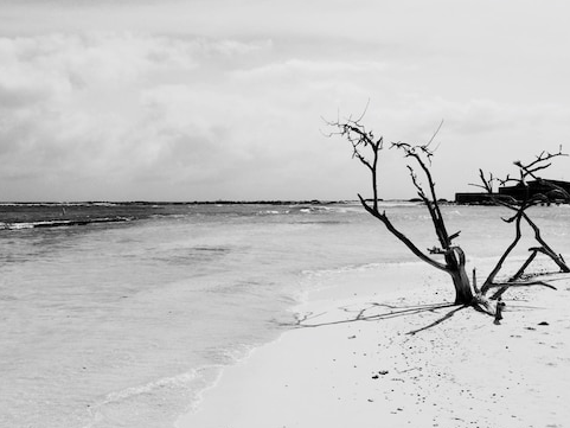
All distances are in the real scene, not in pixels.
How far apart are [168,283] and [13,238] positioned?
23.9 m

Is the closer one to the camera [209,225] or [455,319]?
[455,319]

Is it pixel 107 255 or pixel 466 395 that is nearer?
pixel 466 395

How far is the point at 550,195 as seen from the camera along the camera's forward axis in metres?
15.5

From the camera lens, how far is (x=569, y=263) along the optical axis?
17898 mm

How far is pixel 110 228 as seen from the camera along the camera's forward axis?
4825 centimetres

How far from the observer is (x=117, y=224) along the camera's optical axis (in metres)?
55.3

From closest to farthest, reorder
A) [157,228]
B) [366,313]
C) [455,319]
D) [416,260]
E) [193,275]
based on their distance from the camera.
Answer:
[455,319]
[366,313]
[193,275]
[416,260]
[157,228]

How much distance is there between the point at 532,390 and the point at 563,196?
11.9 metres

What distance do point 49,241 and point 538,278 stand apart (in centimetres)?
2898

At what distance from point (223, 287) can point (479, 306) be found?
25.4 feet

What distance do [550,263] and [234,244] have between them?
17435mm

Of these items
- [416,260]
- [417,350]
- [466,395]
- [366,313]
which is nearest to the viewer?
[466,395]

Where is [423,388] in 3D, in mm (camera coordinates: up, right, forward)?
(-2117, 1681, 6345)

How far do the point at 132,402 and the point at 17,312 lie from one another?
6.88 metres

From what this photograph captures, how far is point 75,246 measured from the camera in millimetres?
29850

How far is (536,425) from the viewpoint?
5.11 m

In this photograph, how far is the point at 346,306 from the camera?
12221mm

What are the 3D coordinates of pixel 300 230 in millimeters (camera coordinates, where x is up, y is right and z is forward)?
(-1422, 1298, 44370)

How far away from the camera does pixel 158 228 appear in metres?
49.6

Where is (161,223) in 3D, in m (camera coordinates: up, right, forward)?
(-1.10, -14.30, 59.58)

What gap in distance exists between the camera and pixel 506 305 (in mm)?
10130

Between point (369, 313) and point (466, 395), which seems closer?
point (466, 395)
